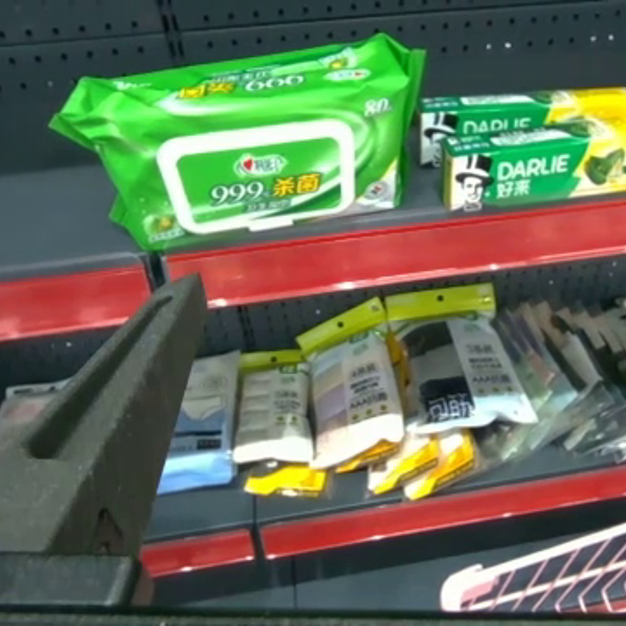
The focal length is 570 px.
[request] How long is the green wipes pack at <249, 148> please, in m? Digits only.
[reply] 0.189
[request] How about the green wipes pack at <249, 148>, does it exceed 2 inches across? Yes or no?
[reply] yes
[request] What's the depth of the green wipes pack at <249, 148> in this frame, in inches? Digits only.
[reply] 13.7
